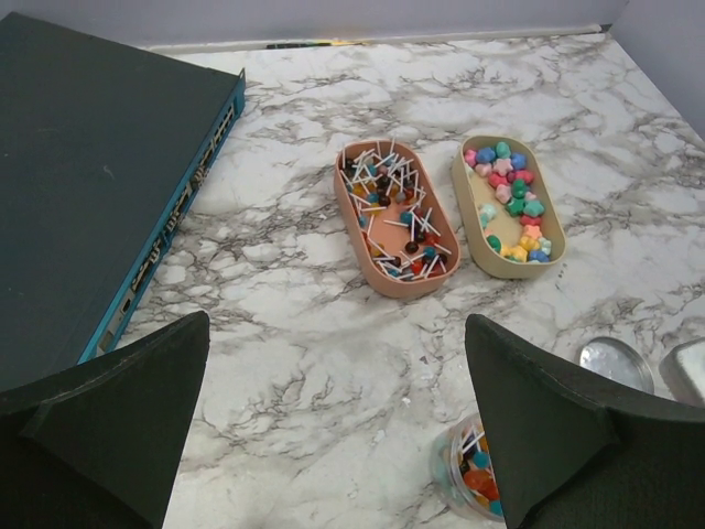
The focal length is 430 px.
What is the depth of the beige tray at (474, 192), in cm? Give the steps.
Physical size: about 11.3 cm
Edges: (462, 218), (549, 195)
Size in pixels = sqrt((549 - 462)^2 + (218 - 195)^2) = 90 px
Distance = focal length * physical size / size in pixels = 430 * 11.3 / 90 = 54.0 cm
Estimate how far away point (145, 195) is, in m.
0.426
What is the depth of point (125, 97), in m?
0.483
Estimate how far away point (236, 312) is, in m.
0.428
